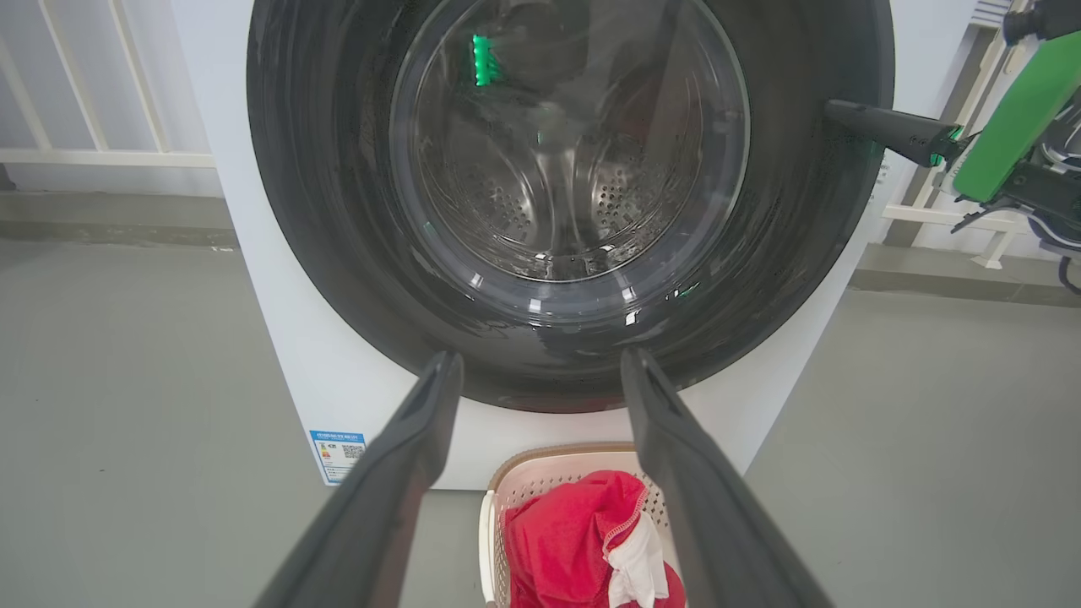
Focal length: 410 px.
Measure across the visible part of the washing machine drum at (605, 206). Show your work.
Real size: about 46.3 cm
Edges: (272, 206), (864, 206)
Size in the image = 864 - 272 = 592 px
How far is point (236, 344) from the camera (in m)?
0.82
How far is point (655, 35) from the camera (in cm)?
29.6
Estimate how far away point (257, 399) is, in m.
0.70
